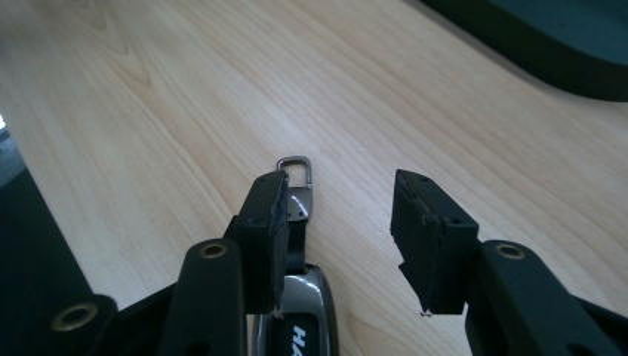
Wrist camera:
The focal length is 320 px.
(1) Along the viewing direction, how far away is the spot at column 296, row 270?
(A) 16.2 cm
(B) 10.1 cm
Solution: (A)
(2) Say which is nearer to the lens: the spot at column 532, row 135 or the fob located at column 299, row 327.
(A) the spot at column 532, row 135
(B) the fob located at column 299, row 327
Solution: (B)
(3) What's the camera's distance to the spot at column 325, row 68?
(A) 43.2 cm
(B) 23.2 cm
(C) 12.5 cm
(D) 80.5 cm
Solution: (B)
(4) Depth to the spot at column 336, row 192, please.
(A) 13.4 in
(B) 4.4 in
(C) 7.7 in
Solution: (C)
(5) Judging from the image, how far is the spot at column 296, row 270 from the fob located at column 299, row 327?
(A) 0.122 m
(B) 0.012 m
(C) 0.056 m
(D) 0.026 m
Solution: (D)
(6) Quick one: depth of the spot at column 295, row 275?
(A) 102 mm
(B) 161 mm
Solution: (B)
